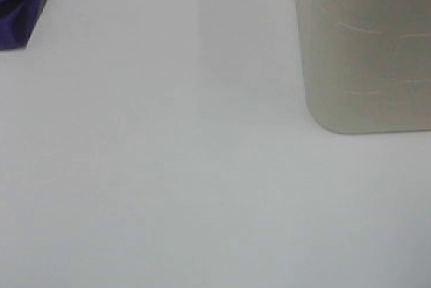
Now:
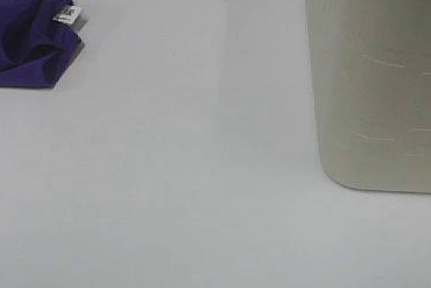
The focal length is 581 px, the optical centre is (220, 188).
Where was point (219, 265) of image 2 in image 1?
[215, 230]
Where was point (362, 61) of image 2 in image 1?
[340, 27]
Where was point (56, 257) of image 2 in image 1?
[58, 237]
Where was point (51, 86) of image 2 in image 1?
[23, 45]
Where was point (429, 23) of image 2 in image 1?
out of view
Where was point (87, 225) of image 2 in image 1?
[84, 201]
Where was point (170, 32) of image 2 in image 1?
out of view
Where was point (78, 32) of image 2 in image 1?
out of view
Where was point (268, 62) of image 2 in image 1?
out of view
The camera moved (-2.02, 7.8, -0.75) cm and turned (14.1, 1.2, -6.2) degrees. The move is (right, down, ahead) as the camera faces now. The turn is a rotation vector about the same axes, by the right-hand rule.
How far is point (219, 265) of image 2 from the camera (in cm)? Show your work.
Match in image 1: (215, 230)
Lens distortion: small
Without the rotation = (215, 230) rotated by (-14.1, -1.2, 6.2) degrees = (189, 378)
Disparity in y = 378 - 265 = 113 px
Pixels from centre = 378 - 188 = 190 px
Depth = (focal length * move down - pixels from centre * move ahead) / disparity = (581 * 7.8 - 190 * (-0.75)) / 113 = (4531.8 - (-142.5)) / 113 = 4674.3 / 113 = 41.4 cm
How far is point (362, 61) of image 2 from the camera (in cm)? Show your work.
Match in image 1: (340, 27)
Lens distortion: small
Without the rotation = (340, 27) rotated by (-14.1, -1.2, 6.2) degrees = (332, 187)
Disparity in y = 187 - 61 = 126 px
Pixels from centre = 187 - 188 = -1 px
Depth = (focal length * move down - pixels from centre * move ahead) / disparity = (581 * 7.8 - (-1) * (-0.75)) / 126 = (4531.8 - 0.75) / 126 = 4531.05 / 126 = 36.0 cm
